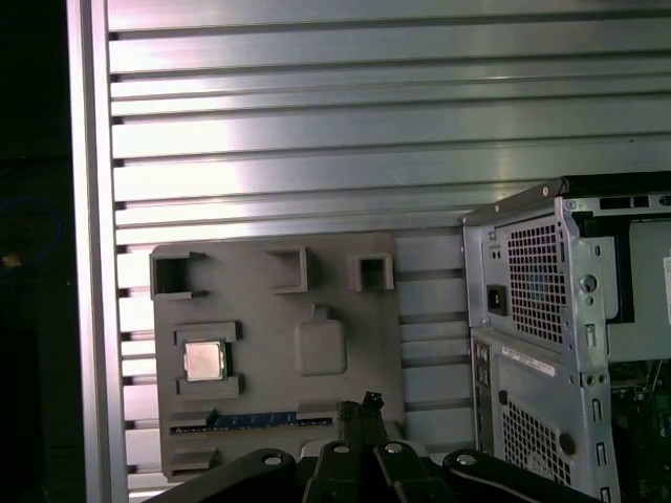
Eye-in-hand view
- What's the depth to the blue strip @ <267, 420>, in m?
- The camera is 0.356 metres from the blue strip @ <267, 420>.
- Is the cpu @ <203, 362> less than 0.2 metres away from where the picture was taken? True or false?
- false
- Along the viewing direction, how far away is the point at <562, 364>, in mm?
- Depth: 229 millimetres.
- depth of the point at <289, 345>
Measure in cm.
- Roughly 37.3 centimetres.
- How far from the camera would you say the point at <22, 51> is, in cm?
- Estimated at 123.4 centimetres.
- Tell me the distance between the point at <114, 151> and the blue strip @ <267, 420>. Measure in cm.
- My estimate is 28.2 centimetres.
